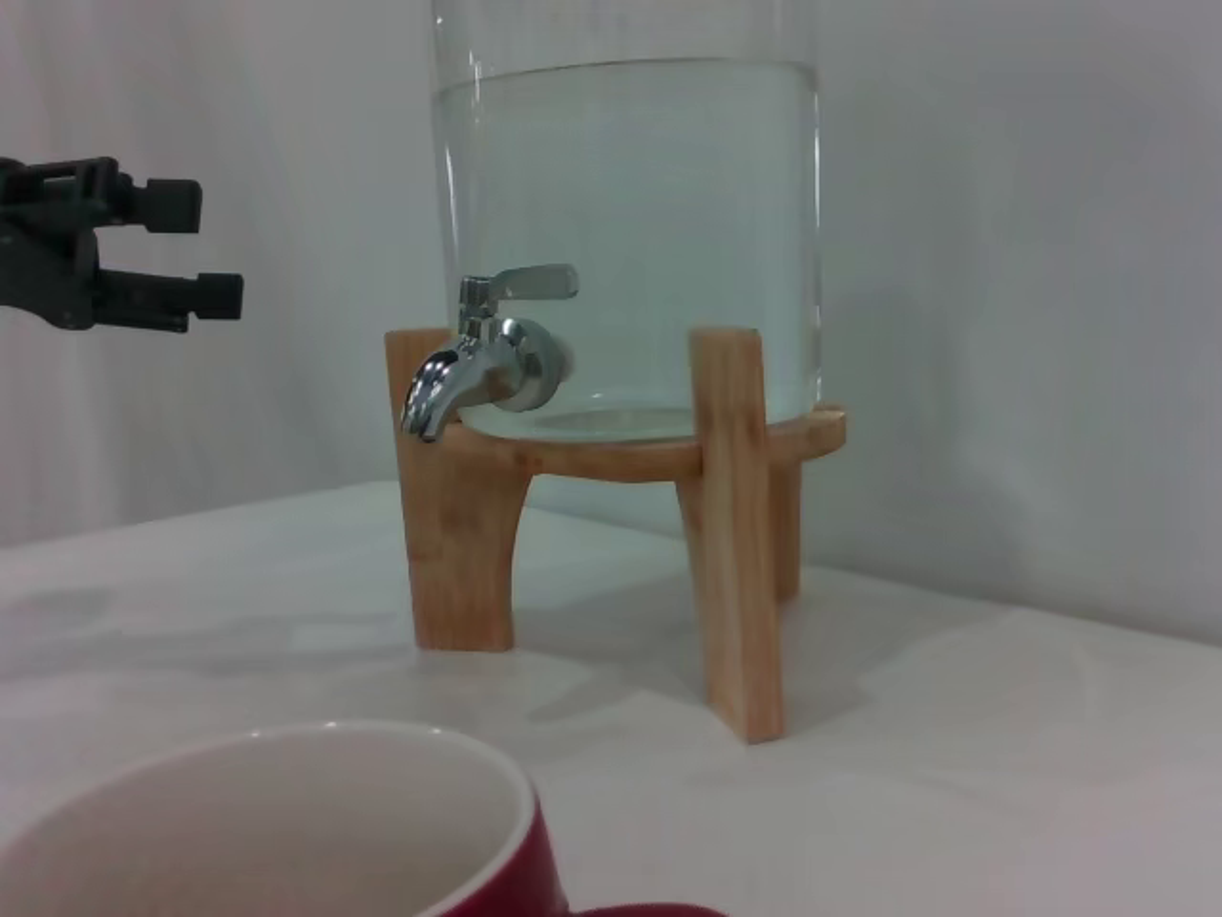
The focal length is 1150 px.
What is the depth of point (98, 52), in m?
1.131
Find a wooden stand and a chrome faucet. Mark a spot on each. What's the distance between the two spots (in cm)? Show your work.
Wooden stand: pixel (736, 476), depth ≈ 40.2 cm
Chrome faucet: pixel (503, 362), depth ≈ 41.9 cm
Offset in the image plane ≈ 9.3 cm
Depth offset = 41.9 - 40.2 = 1.7 cm
Distance = √(offset in the image plane² + depth offset²) = √(9.3² + 1.7²) = 9.5 cm
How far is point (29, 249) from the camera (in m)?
0.433
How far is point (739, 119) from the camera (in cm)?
42.1
